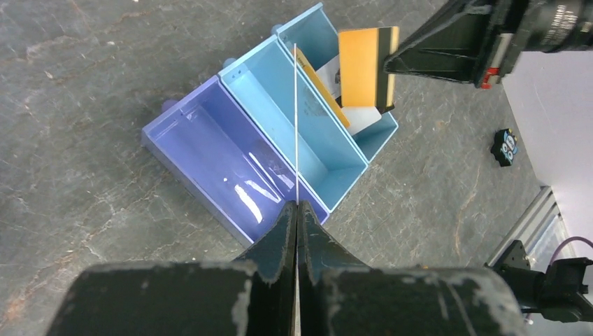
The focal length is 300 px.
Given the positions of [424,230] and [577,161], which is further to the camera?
[577,161]

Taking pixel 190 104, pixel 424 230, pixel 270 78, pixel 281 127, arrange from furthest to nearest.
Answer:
pixel 424 230, pixel 281 127, pixel 270 78, pixel 190 104

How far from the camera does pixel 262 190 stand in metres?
0.340

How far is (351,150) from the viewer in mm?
329

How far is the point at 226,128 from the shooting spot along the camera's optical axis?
1.031 ft

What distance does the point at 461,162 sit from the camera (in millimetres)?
543

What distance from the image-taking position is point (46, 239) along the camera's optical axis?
247 mm

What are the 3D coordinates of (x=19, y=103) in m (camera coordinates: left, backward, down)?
(0.233, -0.248, -0.054)

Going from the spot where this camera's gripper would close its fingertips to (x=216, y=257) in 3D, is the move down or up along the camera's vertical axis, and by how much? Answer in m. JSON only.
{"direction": "down", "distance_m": 0.073}

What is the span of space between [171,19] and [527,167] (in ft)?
2.440

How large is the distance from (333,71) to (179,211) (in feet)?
0.717

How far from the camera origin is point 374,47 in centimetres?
28.3

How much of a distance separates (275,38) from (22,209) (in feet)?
0.846

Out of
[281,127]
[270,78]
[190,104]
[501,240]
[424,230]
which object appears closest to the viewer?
[190,104]

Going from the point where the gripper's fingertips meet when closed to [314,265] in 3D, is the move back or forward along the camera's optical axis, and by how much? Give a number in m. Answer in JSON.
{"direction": "back", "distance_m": 0.075}

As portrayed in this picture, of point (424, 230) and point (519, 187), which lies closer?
point (424, 230)

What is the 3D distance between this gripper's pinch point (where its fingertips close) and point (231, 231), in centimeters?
17.5

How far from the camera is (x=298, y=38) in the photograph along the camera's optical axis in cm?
35.5

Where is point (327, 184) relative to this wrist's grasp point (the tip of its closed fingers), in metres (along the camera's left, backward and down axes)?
(-0.033, -0.207, 0.000)

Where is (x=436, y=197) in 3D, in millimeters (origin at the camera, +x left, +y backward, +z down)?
(-222, -496, 47)

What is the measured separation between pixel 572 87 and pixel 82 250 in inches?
32.46

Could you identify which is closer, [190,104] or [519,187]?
[190,104]

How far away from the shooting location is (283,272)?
69 millimetres

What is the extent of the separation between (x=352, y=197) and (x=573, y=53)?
0.536m

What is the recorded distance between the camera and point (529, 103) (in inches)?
25.67

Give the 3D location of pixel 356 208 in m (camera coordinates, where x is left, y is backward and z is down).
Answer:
(-0.076, -0.412, 0.053)

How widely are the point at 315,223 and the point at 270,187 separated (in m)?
0.237
